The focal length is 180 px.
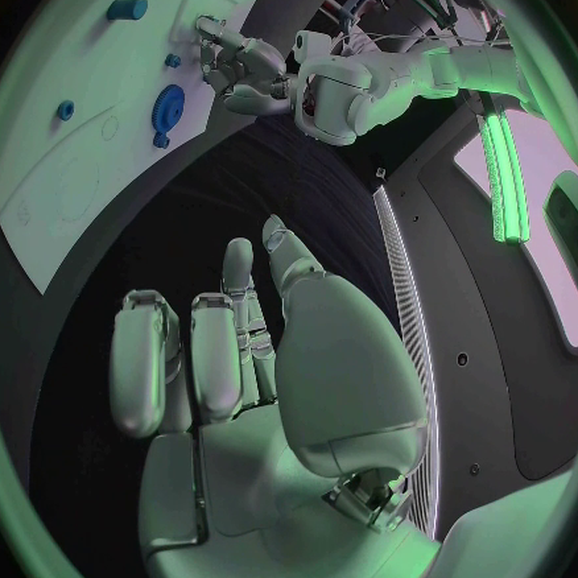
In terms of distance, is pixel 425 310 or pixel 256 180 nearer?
pixel 256 180

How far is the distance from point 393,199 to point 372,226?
742mm

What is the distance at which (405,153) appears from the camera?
221.5 centimetres

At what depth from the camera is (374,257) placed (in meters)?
1.572

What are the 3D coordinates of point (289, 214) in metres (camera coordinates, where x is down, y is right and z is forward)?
(-0.362, 0.004, 1.048)

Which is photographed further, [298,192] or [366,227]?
[366,227]

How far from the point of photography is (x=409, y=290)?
1.459 metres

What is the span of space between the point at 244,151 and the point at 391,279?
1624 mm

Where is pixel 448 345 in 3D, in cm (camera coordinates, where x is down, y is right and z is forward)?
(31.7, 117.8, 98.3)

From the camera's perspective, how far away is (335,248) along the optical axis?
1.197 meters

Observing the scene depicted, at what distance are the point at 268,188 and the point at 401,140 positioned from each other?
257.2cm

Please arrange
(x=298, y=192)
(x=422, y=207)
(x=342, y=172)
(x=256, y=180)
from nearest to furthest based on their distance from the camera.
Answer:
(x=256, y=180) < (x=298, y=192) < (x=422, y=207) < (x=342, y=172)

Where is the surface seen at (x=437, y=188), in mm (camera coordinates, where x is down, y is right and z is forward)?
(-971, 1729, 1546)

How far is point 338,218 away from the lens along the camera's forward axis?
1.433 m

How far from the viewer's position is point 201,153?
0.386 metres

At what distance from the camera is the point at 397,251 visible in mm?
1791

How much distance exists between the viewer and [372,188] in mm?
2708

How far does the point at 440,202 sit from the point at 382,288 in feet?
3.757

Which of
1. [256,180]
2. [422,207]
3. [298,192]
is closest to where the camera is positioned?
[256,180]

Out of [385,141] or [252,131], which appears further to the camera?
[385,141]

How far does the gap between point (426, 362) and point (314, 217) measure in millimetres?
1198

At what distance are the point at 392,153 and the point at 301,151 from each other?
1777 mm

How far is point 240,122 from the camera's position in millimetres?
498
